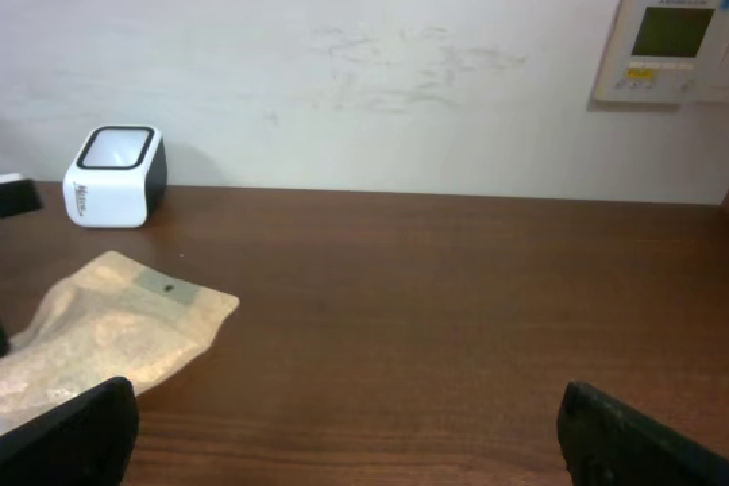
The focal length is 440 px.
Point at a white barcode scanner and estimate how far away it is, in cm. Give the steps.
Position in the image: (114, 184)
Opposite edges: (65, 176), (166, 176)
Span in the image = 166 - 65 = 101 px
True span ~ 11.7 cm
Depth = focal length * true span / span in the image = 440 * 11.7 / 101 = 51.0 cm
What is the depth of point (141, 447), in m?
0.267
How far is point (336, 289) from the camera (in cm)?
42.0
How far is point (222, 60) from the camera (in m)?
0.552
